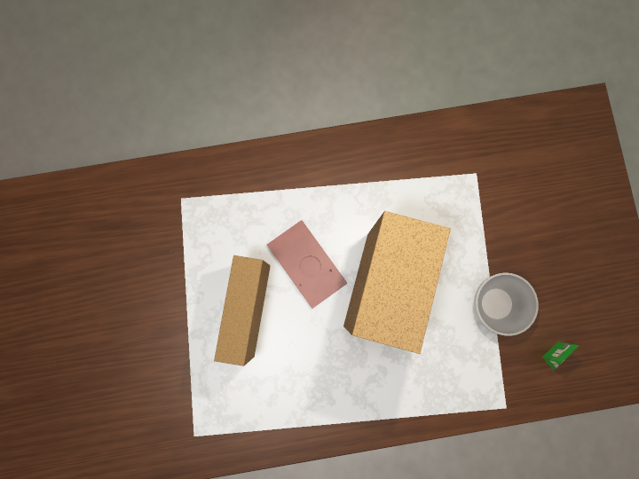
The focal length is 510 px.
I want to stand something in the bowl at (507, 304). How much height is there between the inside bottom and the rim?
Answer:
5.0 centimeters
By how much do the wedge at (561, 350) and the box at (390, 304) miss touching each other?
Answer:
26.7 centimeters
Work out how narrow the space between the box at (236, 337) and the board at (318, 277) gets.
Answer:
1.7 centimeters
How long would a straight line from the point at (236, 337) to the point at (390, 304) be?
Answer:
25.7 centimeters
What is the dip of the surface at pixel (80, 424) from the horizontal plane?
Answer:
0°
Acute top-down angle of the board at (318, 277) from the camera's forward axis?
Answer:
36°
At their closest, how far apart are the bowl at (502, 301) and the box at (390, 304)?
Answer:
11.2 centimeters
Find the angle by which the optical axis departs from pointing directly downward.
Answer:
7°
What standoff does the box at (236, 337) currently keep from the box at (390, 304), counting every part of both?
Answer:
15.0 centimeters
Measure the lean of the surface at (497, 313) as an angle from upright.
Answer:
90°
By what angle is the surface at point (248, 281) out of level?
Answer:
0°
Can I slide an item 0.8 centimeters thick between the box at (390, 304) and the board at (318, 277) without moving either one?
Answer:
Yes
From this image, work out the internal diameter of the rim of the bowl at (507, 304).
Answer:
10.1 centimeters
